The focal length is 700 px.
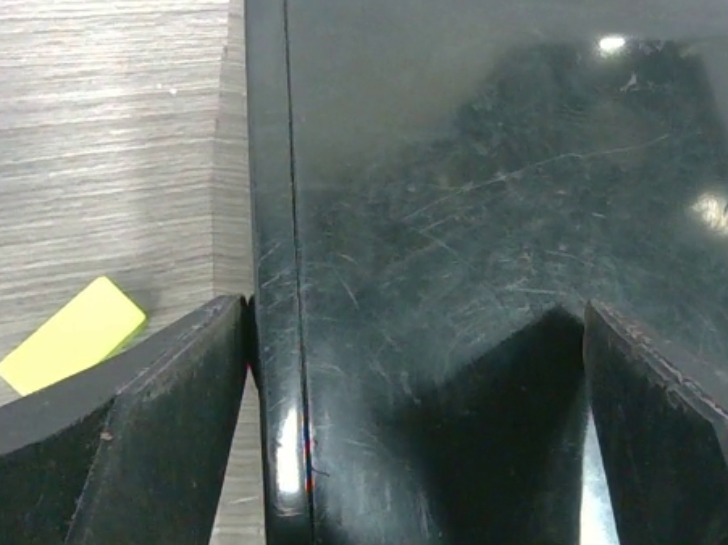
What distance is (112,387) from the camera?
9.7cm

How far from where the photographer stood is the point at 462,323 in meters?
0.14

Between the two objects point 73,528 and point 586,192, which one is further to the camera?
point 586,192

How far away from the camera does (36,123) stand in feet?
1.03

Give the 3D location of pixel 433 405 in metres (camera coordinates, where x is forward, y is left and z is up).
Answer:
(0.133, -0.013, -0.025)

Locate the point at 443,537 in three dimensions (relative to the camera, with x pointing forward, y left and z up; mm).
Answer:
(129, -15, -48)

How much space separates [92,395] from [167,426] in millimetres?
14

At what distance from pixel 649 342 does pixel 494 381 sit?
3.4 centimetres

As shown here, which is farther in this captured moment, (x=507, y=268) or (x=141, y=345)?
(x=507, y=268)

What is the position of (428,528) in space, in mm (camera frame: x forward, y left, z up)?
(128, -12, -46)

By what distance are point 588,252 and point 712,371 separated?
0.171 ft

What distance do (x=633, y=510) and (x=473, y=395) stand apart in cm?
3.5

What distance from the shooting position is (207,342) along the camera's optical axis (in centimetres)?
12.5

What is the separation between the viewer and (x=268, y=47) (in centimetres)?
14.2

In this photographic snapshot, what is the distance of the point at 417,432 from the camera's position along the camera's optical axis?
0.13 meters

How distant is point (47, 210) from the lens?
30.7 cm

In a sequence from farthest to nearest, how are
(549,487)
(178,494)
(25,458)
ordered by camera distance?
(549,487) → (178,494) → (25,458)

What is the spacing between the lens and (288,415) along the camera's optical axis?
0.13 metres

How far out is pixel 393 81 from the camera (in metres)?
0.15

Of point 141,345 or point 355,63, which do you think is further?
point 355,63

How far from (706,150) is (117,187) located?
0.806ft

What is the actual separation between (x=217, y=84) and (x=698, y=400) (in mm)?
293

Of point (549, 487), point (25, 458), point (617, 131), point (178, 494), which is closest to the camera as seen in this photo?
point (25, 458)
